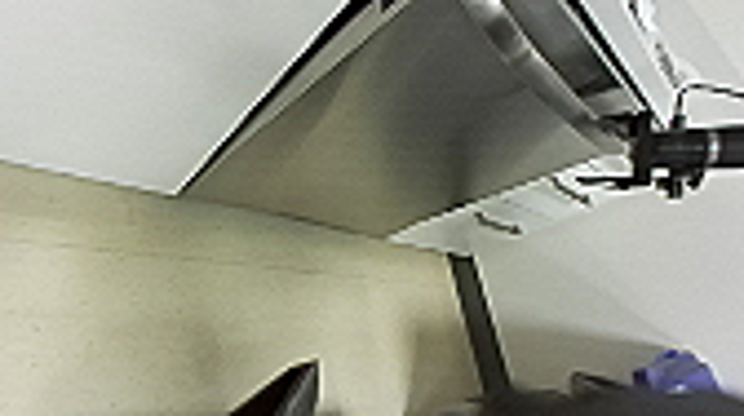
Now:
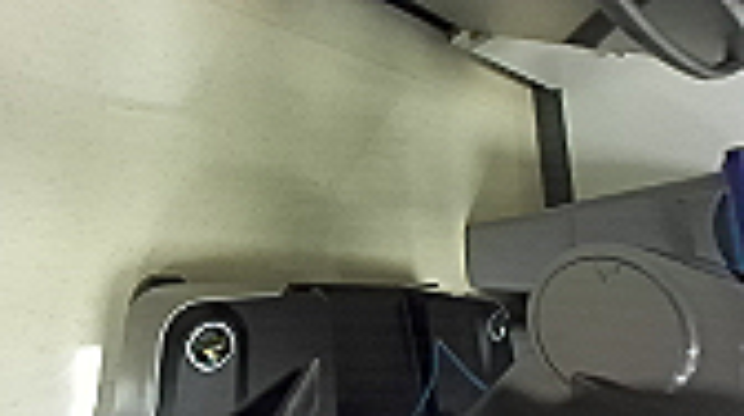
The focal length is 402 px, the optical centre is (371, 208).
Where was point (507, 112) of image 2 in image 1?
[429, 283]
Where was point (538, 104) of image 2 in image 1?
[455, 271]
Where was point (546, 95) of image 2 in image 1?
[462, 263]
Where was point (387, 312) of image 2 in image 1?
out of view
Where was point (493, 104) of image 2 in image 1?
[415, 276]
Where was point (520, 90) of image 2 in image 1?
[439, 261]
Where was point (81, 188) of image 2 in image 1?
out of view
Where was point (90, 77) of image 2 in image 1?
out of view
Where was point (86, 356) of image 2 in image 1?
out of view
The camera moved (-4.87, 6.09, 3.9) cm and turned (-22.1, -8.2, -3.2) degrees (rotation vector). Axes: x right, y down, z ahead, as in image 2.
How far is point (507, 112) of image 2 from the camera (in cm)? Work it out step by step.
Same point in image 1: (429, 283)
Lens distortion: small
Without the rotation = (429, 283) rotated by (22.1, 8.2, 3.2) degrees = (490, 131)
Shift in y = 131 - 112 = 19 px
Pixels from centre = 131 - 208 = -77 px
Depth = (focal length * move down - pixels from centre * move ahead) / shift = (402 * 6.09 - (-77) * 3.9) / 19 = (2448.18 - (-300.3)) / 19 = 2748.48 / 19 = 144.7 cm
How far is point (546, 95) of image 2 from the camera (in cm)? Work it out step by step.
Same point in image 1: (462, 263)
Lens distortion: small
Without the rotation = (462, 263) rotated by (22.1, 8.2, 3.2) degrees = (529, 111)
Shift in x = 529 - 546 = -17 px
Pixels from centre = 529 - 371 = 158 px
Depth = (focal length * move right - pixels from centre * move ahead) / shift = (402 * (-4.87) - 158 * 3.9) / (-17) = (-1957.74 - 616.2) / (-17) = -2573.94 / (-17) = 151.4 cm
